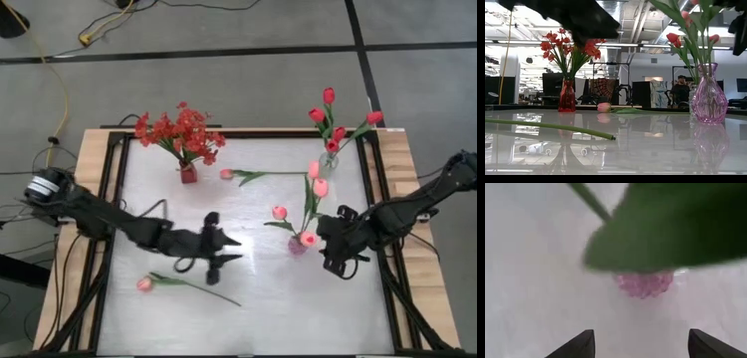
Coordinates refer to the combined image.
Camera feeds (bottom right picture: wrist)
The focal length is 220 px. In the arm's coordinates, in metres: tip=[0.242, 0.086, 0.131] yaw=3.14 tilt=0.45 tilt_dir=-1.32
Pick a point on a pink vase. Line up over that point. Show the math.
Pink vase: at (644, 285)
Going straight down, the gripper lands at: (646, 328)
Error right in the image ≈ -0.002 m
Error up in the image ≈ 0.047 m
Image right, in the arm's axes = (cos(yaw), sin(yaw)) = (cos(3.14), sin(3.14)) = (-1.000, 0.002)
Image up, in the arm's axes = (-sin(yaw), cos(yaw)) = (-0.002, -1.000)
Move = error right × image right + error up × image up = -0.002 × (-1.000, 0.002) + 0.047 × (-0.002, -1.000) = (0.002, -0.047) m
Goal = tip + move = (0.242, 0.086) + (0.002, -0.047) = (0.244, 0.039) m
Length of the move = √(0.002² + (-0.047)²) = 0.047 m
Lined up before the move (within 0.02 m)? 0.047 ≥ 0.02, so no
